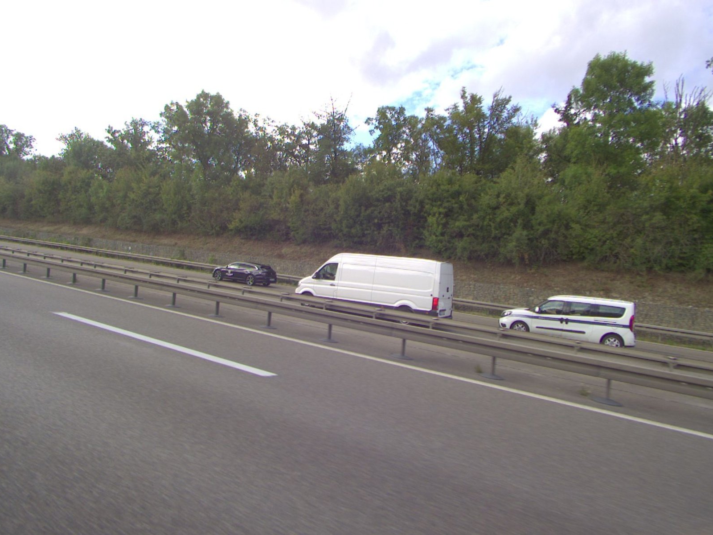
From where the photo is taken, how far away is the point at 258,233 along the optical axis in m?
38.0

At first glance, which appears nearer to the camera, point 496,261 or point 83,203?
point 496,261

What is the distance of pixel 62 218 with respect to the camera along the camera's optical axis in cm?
5309

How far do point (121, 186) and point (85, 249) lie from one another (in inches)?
306

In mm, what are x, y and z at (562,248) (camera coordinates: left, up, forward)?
(-12187, 1062, 26942)

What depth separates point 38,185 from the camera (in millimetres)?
57023

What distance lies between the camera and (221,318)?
12.5 m

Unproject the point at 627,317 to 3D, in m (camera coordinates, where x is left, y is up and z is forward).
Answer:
(-9.56, -1.70, 16.09)

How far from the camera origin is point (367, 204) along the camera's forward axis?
36064 millimetres

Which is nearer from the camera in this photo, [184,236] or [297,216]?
[297,216]

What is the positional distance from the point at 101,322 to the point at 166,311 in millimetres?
3324

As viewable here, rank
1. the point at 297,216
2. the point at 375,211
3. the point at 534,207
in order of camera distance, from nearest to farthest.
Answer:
1. the point at 534,207
2. the point at 375,211
3. the point at 297,216

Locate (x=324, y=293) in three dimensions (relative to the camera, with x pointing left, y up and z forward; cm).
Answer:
(138, -103, 1834)

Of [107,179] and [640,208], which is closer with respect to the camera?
[640,208]

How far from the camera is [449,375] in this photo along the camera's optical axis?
28.4 ft

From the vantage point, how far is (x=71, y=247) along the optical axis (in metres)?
46.8

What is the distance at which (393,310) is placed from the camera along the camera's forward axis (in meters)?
15.0

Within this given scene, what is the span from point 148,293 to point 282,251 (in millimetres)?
18815

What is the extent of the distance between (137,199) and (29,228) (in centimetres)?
1973

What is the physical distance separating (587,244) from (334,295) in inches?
655

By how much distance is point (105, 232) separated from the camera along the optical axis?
47.5 metres

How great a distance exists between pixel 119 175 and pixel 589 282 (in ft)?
156

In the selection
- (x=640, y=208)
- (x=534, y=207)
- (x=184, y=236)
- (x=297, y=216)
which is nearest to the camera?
(x=640, y=208)
